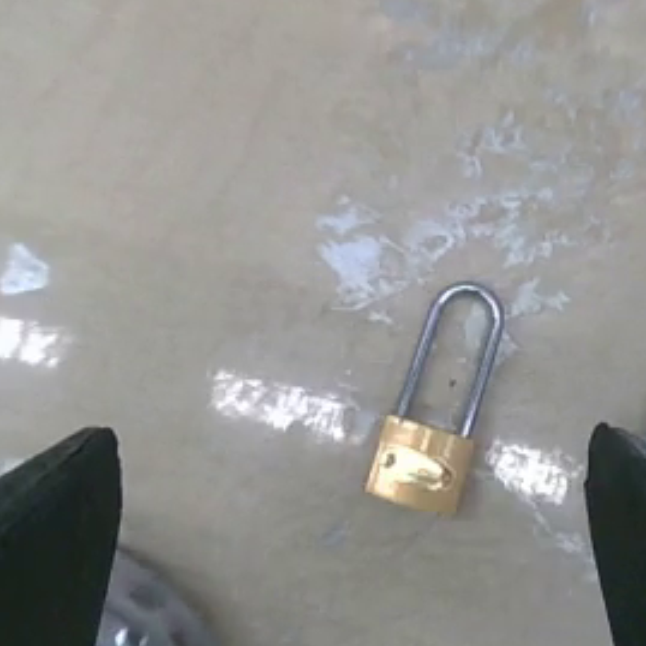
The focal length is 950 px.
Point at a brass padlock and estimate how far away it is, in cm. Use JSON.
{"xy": [423, 462], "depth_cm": 29.3}
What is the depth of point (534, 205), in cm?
31.2
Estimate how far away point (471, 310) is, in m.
0.31
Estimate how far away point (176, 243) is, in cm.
31.4
